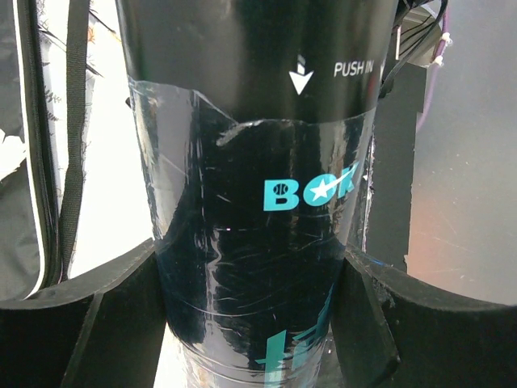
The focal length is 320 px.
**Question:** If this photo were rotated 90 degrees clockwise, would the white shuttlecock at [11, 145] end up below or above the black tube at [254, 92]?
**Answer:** above

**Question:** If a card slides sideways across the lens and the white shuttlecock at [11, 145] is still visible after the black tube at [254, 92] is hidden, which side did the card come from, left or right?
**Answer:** right

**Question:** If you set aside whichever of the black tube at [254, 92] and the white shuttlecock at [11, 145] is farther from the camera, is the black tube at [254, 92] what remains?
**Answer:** yes

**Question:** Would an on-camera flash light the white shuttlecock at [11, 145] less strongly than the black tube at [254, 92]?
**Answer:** yes

